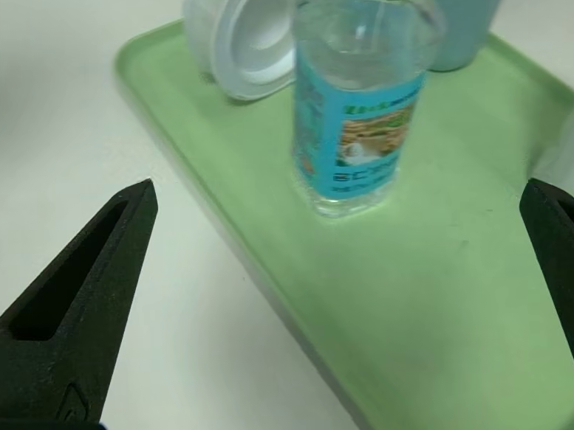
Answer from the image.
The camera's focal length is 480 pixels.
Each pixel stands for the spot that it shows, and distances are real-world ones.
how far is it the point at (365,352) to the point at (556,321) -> 4.2in.
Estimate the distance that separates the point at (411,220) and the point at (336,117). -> 4.1in.
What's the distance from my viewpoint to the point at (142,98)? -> 13.8in.
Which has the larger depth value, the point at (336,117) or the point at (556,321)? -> The point at (556,321).
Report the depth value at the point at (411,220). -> 11.6in.
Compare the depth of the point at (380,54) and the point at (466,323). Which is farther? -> The point at (466,323).
